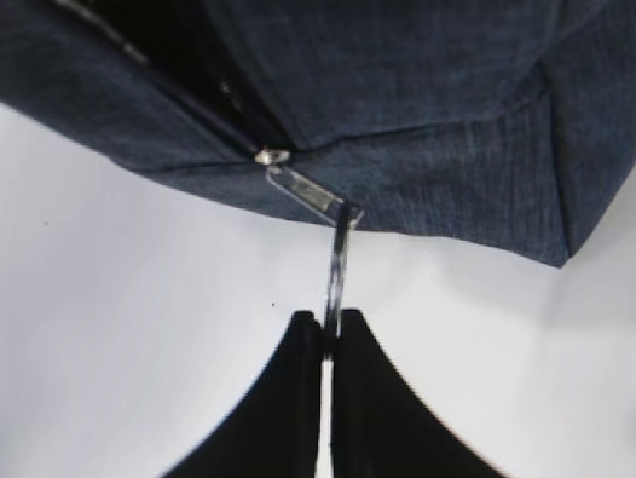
### Which one's nearer, the point at (159, 258) or the point at (405, 124)?
a: the point at (405, 124)
b: the point at (159, 258)
a: the point at (405, 124)

### Please tell me the depth of the point at (580, 445) as seen from the camera.
a: 3.5 inches
b: 6.8 inches
b: 6.8 inches

### Looking at this photo, what's the depth of the point at (428, 465)?
a: 2.7 inches
b: 1.7 inches
a: 2.7 inches

